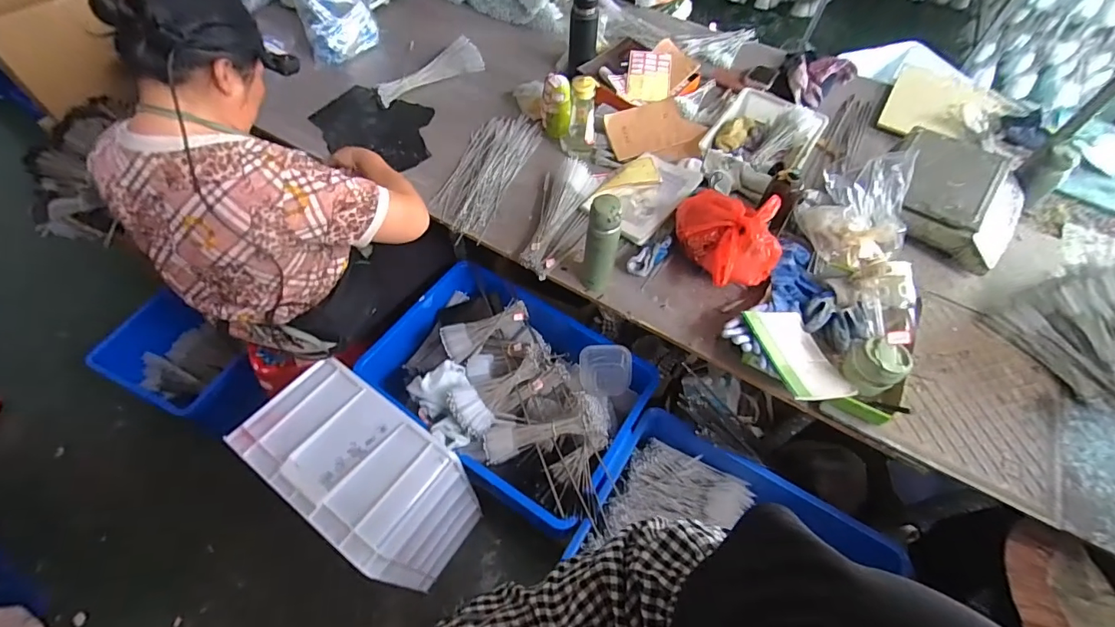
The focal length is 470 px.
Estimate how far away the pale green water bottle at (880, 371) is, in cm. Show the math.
Opposite edges: (840, 366), (913, 366)
Real size ~ 12.9 cm
Apparent size = 913 - 840 = 73 px
Depth = focal length * real size / apparent size = 470 * 12.9 / 73 = 83.1 cm
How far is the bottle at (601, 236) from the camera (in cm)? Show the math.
Opposite edges: (608, 193), (595, 291)
Real size ~ 19.7 cm
Apparent size = sqrt((608 - 595)**2 + (291 - 193)**2) = 99 px
Depth = focal length * real size / apparent size = 470 * 19.7 / 99 = 93.5 cm
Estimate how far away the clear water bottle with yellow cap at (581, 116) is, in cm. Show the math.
Opposite edges: (587, 76), (581, 158)
Real size ~ 20.5 cm
Apparent size = sqrt((587 - 581)**2 + (158 - 76)**2) = 82 px
Depth = focal length * real size / apparent size = 470 * 20.5 / 82 = 117.5 cm
